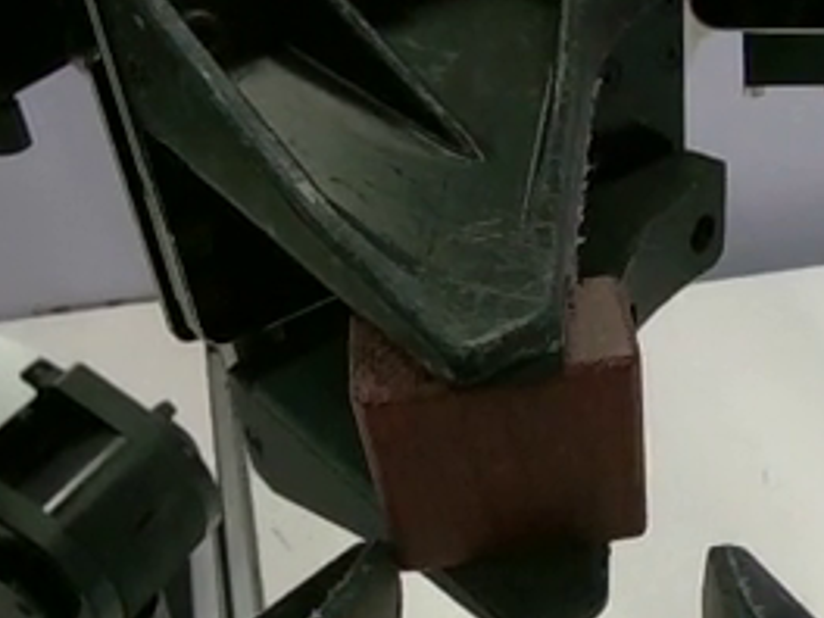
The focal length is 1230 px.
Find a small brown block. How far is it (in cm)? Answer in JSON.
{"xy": [485, 472], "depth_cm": 13.4}
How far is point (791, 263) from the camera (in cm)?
82.3
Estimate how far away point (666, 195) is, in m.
0.215
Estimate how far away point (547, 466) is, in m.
0.134
